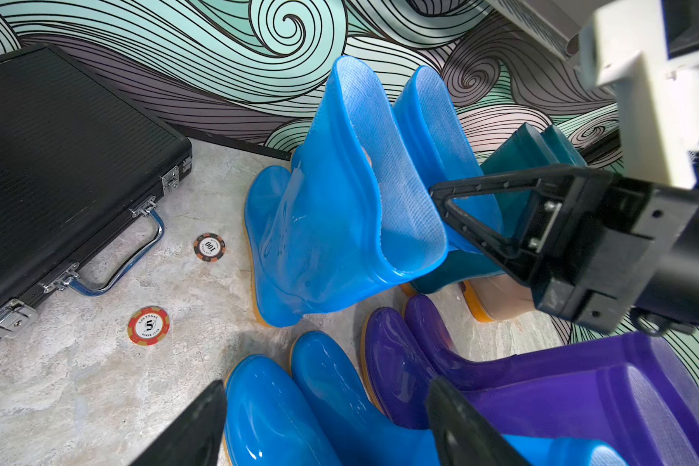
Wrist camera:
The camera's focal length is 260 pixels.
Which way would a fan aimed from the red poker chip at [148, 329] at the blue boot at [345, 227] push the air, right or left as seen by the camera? Right
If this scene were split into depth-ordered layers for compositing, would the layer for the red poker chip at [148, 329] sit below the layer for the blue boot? Yes
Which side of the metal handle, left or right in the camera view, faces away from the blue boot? Left
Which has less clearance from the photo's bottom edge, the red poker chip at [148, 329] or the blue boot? The red poker chip
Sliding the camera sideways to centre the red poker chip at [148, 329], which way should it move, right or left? Left
